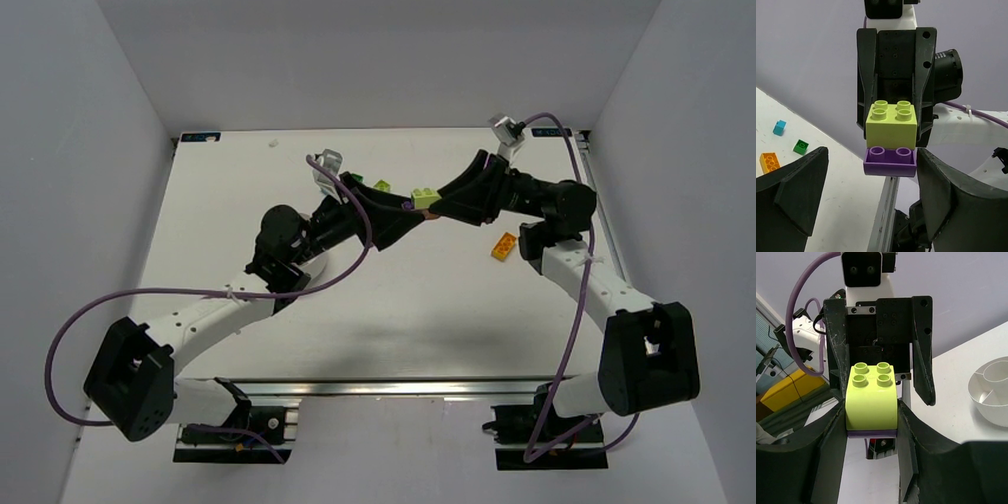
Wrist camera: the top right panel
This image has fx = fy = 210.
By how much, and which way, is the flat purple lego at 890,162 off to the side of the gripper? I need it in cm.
right 1.3 centimetres
